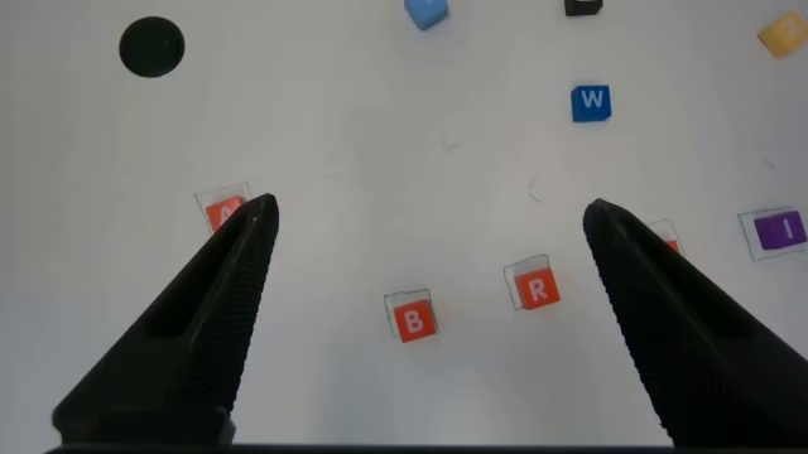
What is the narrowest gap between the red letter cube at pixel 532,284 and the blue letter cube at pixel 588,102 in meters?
~0.13 meters
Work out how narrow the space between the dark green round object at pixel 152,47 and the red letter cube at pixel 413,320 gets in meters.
~0.29 meters
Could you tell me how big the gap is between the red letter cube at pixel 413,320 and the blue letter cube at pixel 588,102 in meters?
~0.21 meters
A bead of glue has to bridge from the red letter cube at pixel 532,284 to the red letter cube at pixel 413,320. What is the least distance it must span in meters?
~0.07 meters
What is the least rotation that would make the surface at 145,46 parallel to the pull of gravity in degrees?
~89°
